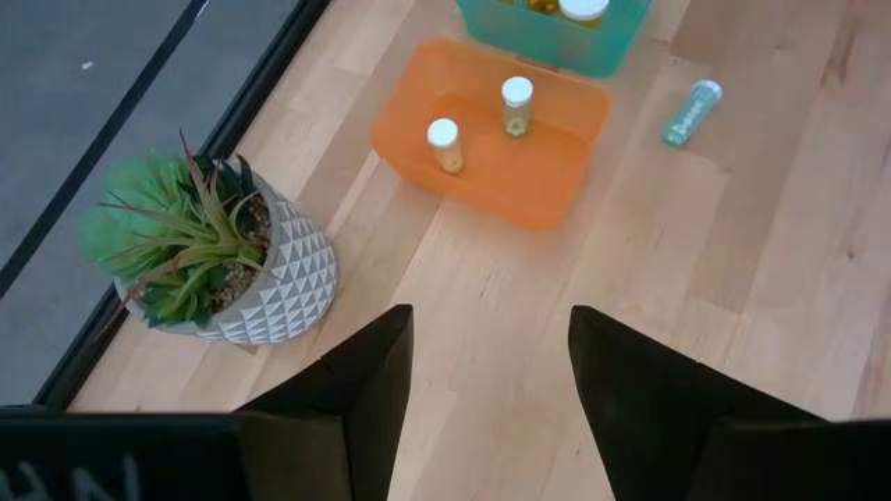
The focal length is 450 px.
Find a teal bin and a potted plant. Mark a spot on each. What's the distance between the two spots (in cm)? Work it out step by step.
Teal bin: pixel (582, 49), depth ≈ 43.3 cm
Potted plant: pixel (217, 259), depth ≈ 29.3 cm
Difference across the image ≈ 34.5 cm
Depth difference = 43.3 - 29.3 = 14.0 cm
Total distance = √(difference across the image² + depth difference²) = √(34.5² + 14.0²) = 37.2 cm
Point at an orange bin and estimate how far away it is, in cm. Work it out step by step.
Pixel: (518, 180)
Opposite edges: (459, 199), (513, 60)
Span in pixels = √((513 - 459)² + (199 - 60)²) = 149 px
Real span ≈ 13.4 cm
Depth = focal length · real span / span in pixels = 450 · 13.4 / 149 = 40.5 cm
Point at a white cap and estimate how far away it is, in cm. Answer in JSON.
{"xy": [518, 85], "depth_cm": 39.7}
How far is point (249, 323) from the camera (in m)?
0.334
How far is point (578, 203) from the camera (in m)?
0.428
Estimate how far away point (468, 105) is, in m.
0.471
